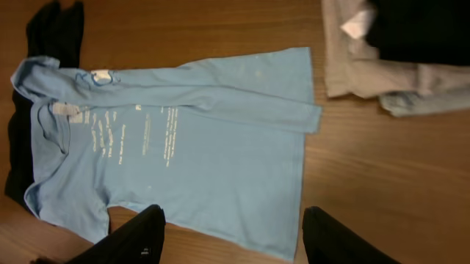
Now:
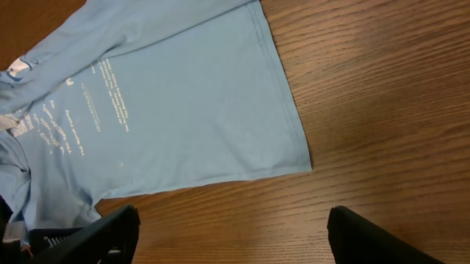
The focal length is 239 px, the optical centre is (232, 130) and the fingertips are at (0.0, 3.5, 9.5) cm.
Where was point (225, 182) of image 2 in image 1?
[225, 240]
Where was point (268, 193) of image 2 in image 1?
[254, 263]
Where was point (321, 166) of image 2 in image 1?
[299, 262]
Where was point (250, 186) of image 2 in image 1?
[243, 252]
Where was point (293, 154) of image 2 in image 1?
[284, 245]
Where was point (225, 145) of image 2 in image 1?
[237, 214]
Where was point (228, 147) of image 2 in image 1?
[239, 216]
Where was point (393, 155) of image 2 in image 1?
out of view
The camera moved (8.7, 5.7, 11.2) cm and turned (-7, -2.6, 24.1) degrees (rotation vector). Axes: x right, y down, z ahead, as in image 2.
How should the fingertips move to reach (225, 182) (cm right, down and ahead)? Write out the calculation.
In image 1: (225, 240)
Lens distortion: small
Corrected for the turn = (225, 240) rotated by (7, 2.6, -24.1) degrees = (273, 199)
Disparity in x = 273 − 225 = 48 px
Pixels from centre = 273 − 232 = 41 px
Depth = (focal length × move right − pixels from centre × move ahead) / disparity = (239 × 8.7 − 41 × 11.2) / 48 = (2079.3 − 459.2) / 48 = 1620.1 / 48 = 33.8 cm
Right of the camera = (x − centre x) × depth / focal length = (225 − 232) × 33.8 / 239 = -1.0 cm
Down from the camera = (y − centre y) × depth / focal length = (182 − 130) × 33.8 / 239 = 7.4 cm
From the fingertips = (right, down, depth) − fingertips = (-1.0, 7.4, 33.8) − (0.0, 3.5, 9.5) = (-1.0, 3.9, 24.3) cm
If I closed now, would that point be between the fingertips? no
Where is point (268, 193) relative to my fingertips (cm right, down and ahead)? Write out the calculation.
In image 1: (254, 263)
Lens distortion: small
Corrected for the turn = (254, 263) rotated by (7, 2.6, -24.1) degrees = (308, 207)
Disparity in x = 308 − 268 = 40 px
Pixels from centre = 308 − 232 = 76 px
Depth = (focal length × move right − pixels from centre × move ahead) / disparity = (239 × 8.7 − 76 × 11.2) / 40 = (2079.3 − 851.2) / 40 = 1228.1 / 40 = 30.7 cm
Right of the camera = (x − centre x) × depth / focal length = (268 − 232) × 30.7 / 239 = 4.6 cm
Down from the camera = (y − centre y) × depth / focal length = (193 − 130) × 30.7 / 239 = 8.1 cm
From the fingertips = (right, down, depth) − fingertips = (4.6, 8.1, 30.7) − (0.0, 3.5, 9.5) = (4.6, 4.6, 21.2) cm
If I closed now, would that point be between the fingertips? no
